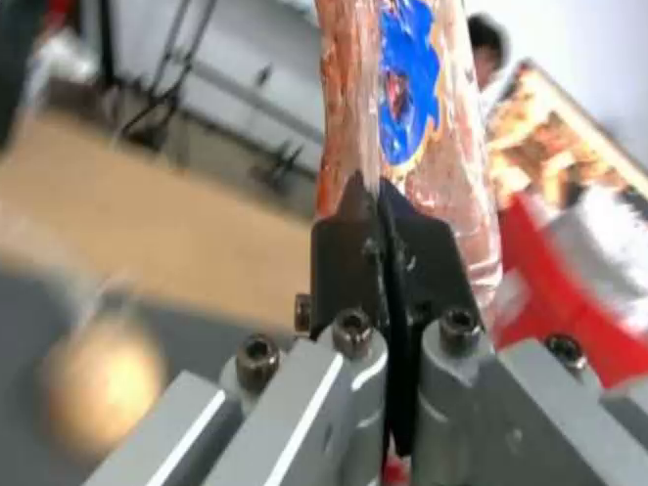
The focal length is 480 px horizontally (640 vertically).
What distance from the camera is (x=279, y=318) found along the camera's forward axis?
67.6 cm

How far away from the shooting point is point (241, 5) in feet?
9.82

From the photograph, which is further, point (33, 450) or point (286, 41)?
point (286, 41)

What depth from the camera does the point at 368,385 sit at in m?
0.09

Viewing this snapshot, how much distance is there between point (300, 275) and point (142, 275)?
292mm

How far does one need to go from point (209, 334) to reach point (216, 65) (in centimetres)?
278.9

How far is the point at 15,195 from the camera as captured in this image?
529mm

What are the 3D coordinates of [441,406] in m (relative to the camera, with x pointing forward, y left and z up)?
(0.098, -0.024, -0.025)

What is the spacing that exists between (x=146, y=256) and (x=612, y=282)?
0.59 meters

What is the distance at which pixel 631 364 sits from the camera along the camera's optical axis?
30.9 cm

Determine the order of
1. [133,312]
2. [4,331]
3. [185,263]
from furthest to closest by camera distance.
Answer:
[185,263], [133,312], [4,331]

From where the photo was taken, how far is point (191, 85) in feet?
10.21

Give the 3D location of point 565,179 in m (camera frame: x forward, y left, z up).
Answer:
(1.571, -0.808, 0.161)

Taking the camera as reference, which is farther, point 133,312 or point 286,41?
point 286,41

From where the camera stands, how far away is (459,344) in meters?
0.10

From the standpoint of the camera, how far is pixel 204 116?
127.53 inches

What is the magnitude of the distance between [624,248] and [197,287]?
1.784 ft
